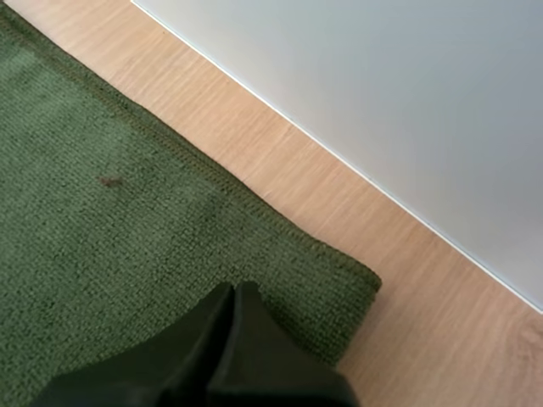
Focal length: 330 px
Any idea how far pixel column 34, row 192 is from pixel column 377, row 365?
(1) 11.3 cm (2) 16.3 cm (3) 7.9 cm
2
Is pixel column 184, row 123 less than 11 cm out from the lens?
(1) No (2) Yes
1
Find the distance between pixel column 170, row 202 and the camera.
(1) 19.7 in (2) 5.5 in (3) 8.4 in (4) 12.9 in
2
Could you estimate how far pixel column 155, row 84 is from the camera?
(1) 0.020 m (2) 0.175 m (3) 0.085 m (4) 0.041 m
2
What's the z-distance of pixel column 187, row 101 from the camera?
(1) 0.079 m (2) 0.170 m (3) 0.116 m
2
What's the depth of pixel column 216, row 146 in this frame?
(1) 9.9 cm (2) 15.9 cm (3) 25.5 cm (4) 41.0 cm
2
